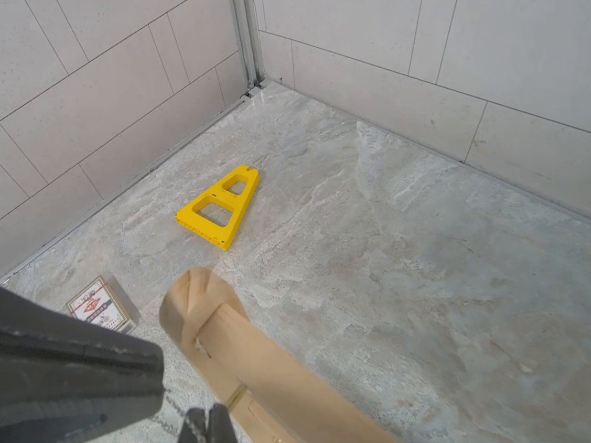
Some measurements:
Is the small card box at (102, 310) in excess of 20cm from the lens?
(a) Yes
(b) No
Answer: (a) Yes
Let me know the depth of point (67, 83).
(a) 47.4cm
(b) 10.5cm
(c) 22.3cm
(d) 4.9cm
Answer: (a) 47.4cm
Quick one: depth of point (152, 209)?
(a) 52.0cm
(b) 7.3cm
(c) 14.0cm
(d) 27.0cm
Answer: (a) 52.0cm
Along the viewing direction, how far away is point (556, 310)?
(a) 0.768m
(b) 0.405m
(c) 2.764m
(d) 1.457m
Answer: (b) 0.405m
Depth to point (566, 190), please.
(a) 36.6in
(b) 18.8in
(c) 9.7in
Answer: (b) 18.8in
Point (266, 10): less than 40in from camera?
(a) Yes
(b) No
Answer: (a) Yes
